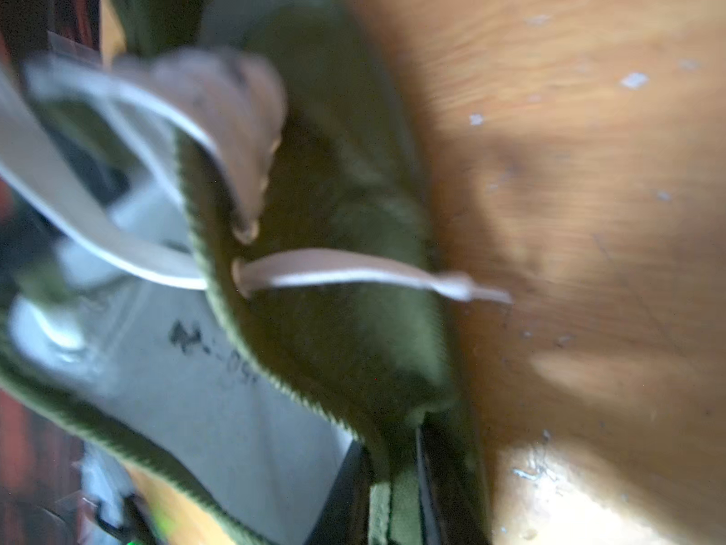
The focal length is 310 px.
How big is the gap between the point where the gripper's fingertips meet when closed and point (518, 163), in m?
0.095

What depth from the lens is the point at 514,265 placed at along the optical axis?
0.331 ft

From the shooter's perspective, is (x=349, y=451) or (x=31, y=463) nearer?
(x=349, y=451)

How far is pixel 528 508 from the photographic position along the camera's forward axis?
101mm

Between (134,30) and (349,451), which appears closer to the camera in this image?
(349,451)

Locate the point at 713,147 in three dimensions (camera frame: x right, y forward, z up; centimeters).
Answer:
(8.8, 6.9, 2.9)

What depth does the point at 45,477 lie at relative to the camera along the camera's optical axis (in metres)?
0.555

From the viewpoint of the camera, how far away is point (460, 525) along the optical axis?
2.43 inches

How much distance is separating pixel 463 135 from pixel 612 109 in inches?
1.75

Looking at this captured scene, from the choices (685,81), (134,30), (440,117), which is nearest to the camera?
(685,81)

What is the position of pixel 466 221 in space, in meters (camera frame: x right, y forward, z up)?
(0.039, 0.111, 0.018)

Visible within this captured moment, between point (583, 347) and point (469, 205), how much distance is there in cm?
5.7

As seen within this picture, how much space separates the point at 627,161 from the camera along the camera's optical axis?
8.0 centimetres

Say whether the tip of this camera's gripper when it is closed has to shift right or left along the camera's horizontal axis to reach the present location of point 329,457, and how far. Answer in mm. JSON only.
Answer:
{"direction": "left", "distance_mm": 21}

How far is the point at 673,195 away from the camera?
0.075m

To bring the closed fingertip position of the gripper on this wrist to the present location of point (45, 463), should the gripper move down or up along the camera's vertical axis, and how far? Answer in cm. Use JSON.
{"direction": "down", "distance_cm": 24.7}

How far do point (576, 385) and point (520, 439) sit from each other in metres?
0.027

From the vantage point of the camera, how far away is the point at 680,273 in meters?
0.074

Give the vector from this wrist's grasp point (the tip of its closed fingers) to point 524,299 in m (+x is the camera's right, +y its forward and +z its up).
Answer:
(0.047, 0.004, 0.042)

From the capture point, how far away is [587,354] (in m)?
0.088

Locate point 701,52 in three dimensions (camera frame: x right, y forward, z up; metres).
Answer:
(0.086, 0.070, 0.052)

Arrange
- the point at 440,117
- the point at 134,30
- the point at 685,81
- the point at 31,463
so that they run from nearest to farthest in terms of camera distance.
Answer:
the point at 685,81 < the point at 440,117 < the point at 134,30 < the point at 31,463

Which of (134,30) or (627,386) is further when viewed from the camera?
(134,30)

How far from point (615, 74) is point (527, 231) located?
1.83 inches

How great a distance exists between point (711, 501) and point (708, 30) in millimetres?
111

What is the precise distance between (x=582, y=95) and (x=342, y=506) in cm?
12.5

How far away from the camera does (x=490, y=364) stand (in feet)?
0.353
